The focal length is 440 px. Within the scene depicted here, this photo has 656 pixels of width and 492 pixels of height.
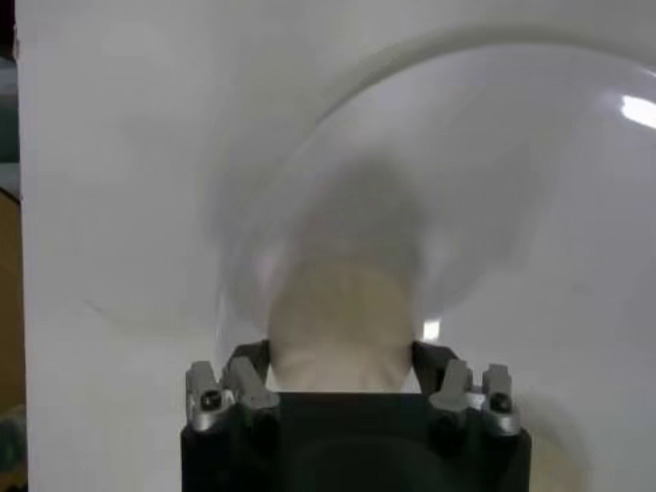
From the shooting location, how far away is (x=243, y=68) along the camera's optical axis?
255 millimetres

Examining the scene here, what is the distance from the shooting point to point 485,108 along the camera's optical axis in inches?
9.26

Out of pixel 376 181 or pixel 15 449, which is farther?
pixel 15 449

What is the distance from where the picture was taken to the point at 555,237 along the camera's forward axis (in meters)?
0.244

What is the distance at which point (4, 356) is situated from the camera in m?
1.037

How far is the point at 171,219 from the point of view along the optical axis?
0.851 feet

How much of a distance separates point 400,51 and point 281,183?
0.339 feet

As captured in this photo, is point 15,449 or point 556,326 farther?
point 15,449

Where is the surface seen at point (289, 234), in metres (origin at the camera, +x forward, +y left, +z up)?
(0.240, 0.021, 0.006)

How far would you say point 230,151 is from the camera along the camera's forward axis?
257 mm

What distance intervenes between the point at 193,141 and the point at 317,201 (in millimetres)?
85

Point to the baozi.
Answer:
[337, 321]

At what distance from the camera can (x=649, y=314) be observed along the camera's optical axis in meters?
0.244

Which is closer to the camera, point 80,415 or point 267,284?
point 267,284

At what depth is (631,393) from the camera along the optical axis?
247 mm

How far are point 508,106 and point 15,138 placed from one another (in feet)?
2.902

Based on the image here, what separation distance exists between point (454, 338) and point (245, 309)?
120 mm

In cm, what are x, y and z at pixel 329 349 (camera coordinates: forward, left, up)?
(22.9, -0.1, -5.4)
